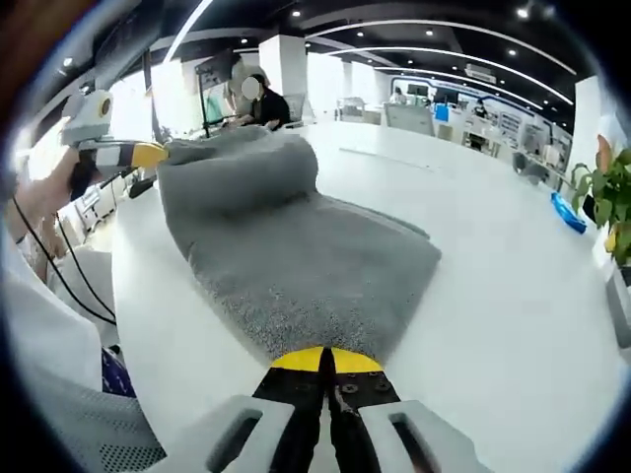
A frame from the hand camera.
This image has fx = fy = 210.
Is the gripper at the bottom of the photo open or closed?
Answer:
It looks closed.
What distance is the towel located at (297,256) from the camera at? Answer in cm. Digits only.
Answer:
17.9
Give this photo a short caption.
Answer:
Grippers handling grey cloth in an office
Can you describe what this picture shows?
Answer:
A fisheye view of a busy office shows two grippers with yellow tips near a grey cloth on a white table, with people and desks in the background.
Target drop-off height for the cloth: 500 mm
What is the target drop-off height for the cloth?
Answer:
The target drop-off height for the cloth is 500 mm.
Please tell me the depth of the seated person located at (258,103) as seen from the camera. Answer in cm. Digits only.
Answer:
161.1
